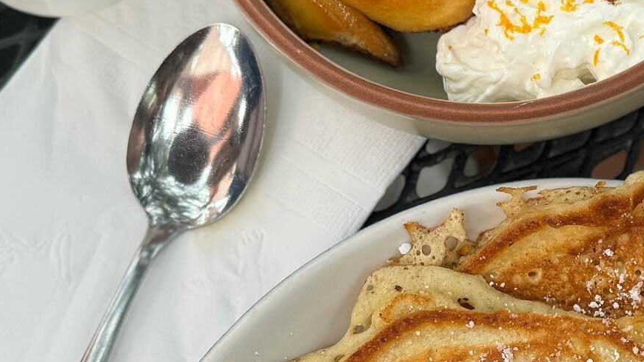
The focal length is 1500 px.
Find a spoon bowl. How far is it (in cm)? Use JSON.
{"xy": [197, 129], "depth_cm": 39.4}
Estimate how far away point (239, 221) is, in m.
0.397
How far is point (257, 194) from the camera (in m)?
0.397
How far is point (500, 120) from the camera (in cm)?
35.0
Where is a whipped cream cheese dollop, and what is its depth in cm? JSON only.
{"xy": [567, 25], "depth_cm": 35.6}
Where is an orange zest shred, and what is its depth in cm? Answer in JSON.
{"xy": [519, 18], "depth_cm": 35.7}
